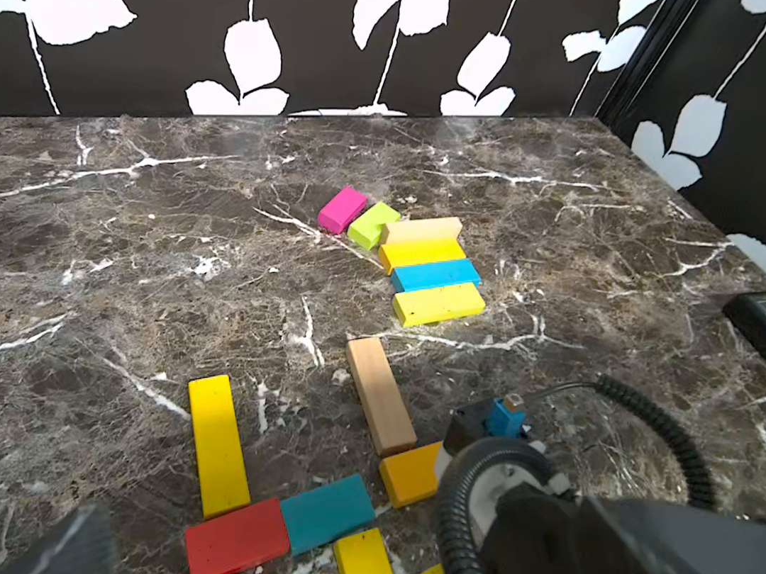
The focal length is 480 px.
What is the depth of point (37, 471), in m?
0.31
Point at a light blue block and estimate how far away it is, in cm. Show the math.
Pixel: (322, 515)
Edge pixels: (286, 529), (370, 499)
Size in pixels = sqrt((370 - 286)^2 + (529 - 499)^2) = 89 px
True size ≈ 5.7 cm
Distance from the camera = focal length * true size / size in pixels = 480 * 5.7 / 89 = 30.7 cm
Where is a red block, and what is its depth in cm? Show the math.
Pixel: (242, 538)
Edge pixels: (189, 559), (284, 524)
Size in pixels = sqrt((284 - 189)^2 + (559 - 524)^2) = 101 px
True size ≈ 5.8 cm
Distance from the camera = focal length * true size / size in pixels = 480 * 5.8 / 101 = 27.6 cm
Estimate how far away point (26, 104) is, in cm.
57.3
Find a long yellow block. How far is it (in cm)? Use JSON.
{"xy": [359, 548], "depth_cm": 30.4}
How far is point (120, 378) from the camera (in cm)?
36.3
